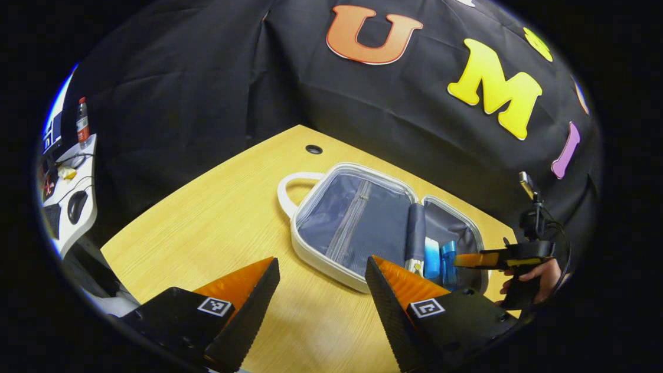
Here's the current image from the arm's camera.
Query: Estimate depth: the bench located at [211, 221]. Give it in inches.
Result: 11.0 in
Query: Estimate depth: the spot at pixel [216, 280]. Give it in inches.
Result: 3.5 in
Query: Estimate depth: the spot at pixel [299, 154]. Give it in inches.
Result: 20.0 in
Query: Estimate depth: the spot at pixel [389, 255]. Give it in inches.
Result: 11.2 in
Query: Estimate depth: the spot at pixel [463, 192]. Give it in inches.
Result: 23.3 in
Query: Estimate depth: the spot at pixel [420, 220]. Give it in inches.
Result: 13.4 in
